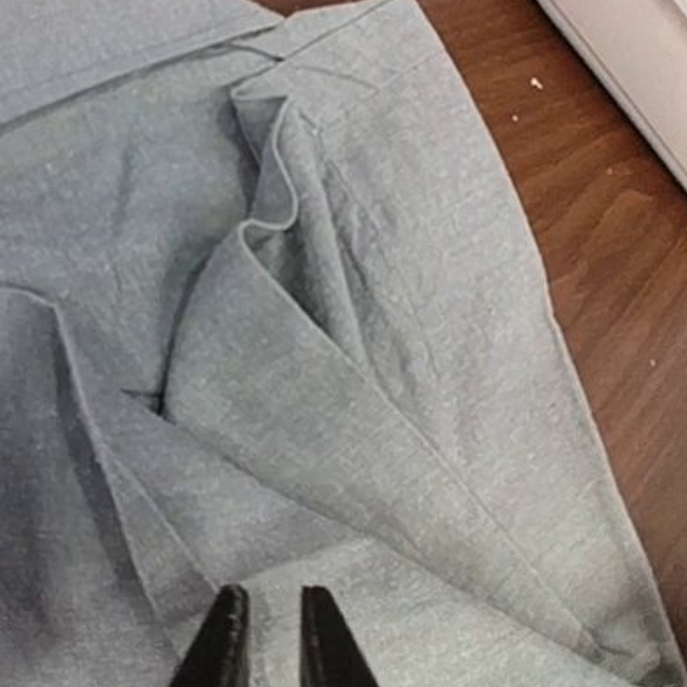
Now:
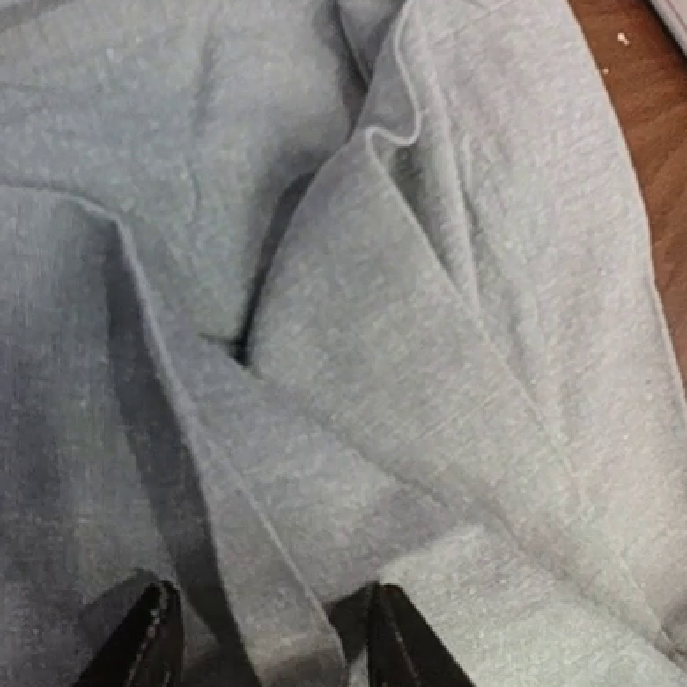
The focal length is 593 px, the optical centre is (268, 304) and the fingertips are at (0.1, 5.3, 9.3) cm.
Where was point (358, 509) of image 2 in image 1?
[257, 524]
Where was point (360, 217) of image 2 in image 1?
[239, 294]
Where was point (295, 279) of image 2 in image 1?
[195, 344]
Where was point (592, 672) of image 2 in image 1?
[492, 663]
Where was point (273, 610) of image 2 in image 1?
[180, 593]
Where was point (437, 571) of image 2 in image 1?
[329, 574]
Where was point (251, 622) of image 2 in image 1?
[162, 603]
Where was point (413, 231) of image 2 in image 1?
[285, 301]
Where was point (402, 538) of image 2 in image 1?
[296, 547]
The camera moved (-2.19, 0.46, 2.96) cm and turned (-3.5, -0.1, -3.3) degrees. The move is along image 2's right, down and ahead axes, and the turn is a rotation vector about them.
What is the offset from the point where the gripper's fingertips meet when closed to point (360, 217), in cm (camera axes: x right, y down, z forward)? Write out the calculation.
Match in image 1: (239, 294)
Lens distortion: small
Without the rotation = (239, 294) rotated by (3.5, 0.1, 3.3) degrees = (242, 256)
Disparity in x = 242 - 360 = -118 px
Pixels from centre = 242 - 268 = -26 px
Depth = (focal length × move right - pixels from centre × move ahead) / disparity = (593 × (-2.19) - (-26) × 2.96) / (-118) = (-1298.67 - (-76.96)) / (-118) = -1221.71 / (-118) = 10.4 cm
Right of the camera = (x - centre x) × depth / focal length = (360 - 268) × 10.4 / 593 = 1.6 cm
Down from the camera = (y - centre y) × depth / focal length = (217 - 304) × 10.4 / 593 = -1.5 cm
Offset = (right, down, depth) - fingertips = (1.6, -1.5, 10.4) - (0.1, 5.3, 9.3) = (1.5, -6.8, 1.1) cm
Between the fingers? no
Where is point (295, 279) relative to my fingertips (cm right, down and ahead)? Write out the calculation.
Match in image 1: (195, 344)
Lens distortion: small
Without the rotation = (195, 344) rotated by (3.5, 0.1, 3.3) degrees = (195, 304)
Disparity in x = 195 - 295 = -100 px
Pixels from centre = 195 - 268 = -73 px
Depth = (focal length × move right - pixels from centre × move ahead) / disparity = (593 × (-2.19) - (-73) × 2.96) / (-100) = (-1298.67 - (-216.08)) / (-100) = -1082.59 / (-100) = 10.8 cm
Right of the camera = (x - centre x) × depth / focal length = (295 - 268) × 10.8 / 593 = 0.5 cm
Down from the camera = (y - centre y) × depth / focal length = (279 - 304) × 10.8 / 593 = -0.5 cm
Offset = (right, down, depth) - fingertips = (0.5, -0.5, 10.8) - (0.1, 5.3, 9.3) = (0.4, -5.8, 1.5) cm
Between the fingers? no
